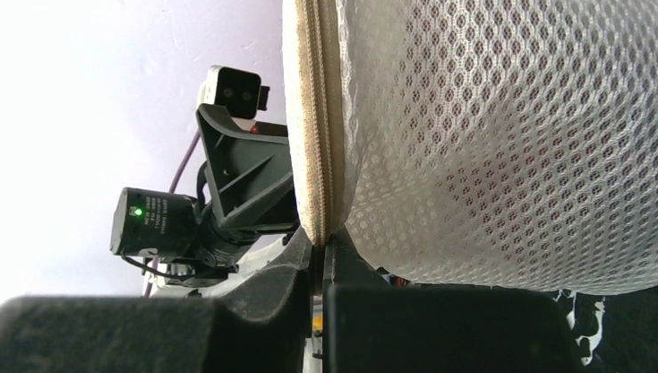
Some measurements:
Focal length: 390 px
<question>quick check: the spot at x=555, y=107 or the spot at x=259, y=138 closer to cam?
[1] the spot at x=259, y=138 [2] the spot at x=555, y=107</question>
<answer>2</answer>
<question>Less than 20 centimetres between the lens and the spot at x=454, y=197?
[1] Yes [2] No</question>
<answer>1</answer>
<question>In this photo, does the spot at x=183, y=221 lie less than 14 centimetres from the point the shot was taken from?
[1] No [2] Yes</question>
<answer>1</answer>
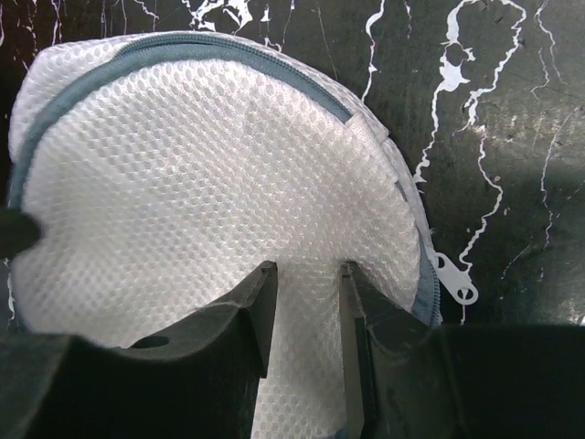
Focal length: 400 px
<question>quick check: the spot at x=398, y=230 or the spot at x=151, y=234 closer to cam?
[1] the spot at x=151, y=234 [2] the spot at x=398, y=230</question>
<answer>2</answer>
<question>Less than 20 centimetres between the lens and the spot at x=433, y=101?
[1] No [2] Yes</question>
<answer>2</answer>
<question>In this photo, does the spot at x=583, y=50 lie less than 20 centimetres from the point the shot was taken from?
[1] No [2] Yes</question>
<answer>2</answer>
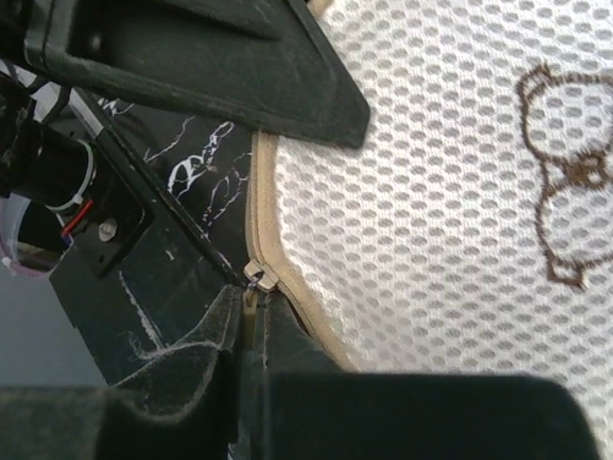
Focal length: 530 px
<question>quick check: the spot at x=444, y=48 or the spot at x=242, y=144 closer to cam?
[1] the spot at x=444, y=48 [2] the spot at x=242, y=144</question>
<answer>1</answer>
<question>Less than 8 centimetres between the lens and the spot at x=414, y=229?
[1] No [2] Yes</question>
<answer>1</answer>
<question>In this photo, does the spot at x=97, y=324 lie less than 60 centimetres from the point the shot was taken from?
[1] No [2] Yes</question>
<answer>2</answer>
